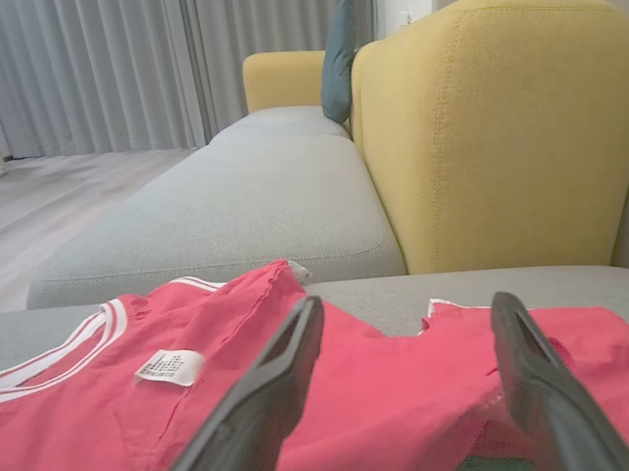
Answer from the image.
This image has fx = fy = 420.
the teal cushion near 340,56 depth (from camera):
1.769 m
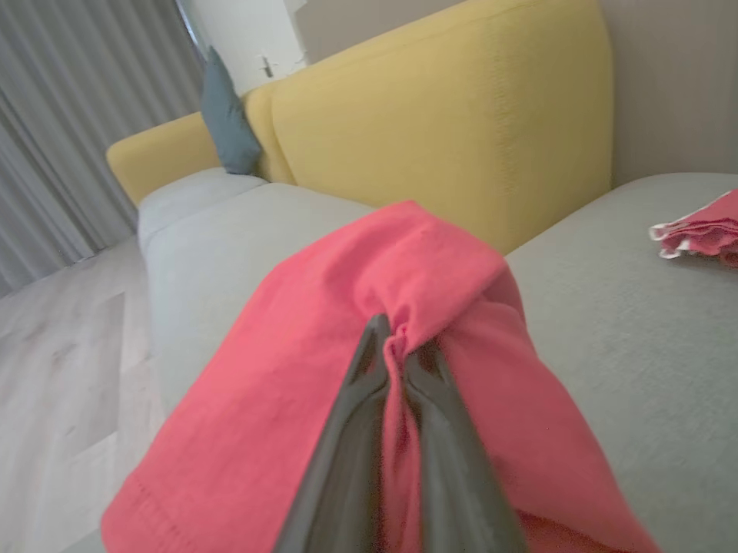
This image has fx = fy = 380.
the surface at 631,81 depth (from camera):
0.642 m
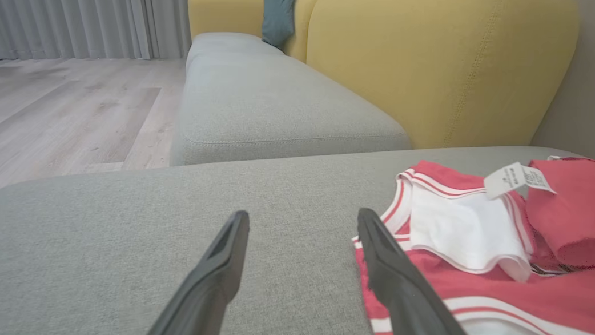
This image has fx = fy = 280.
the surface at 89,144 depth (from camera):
1.249 m
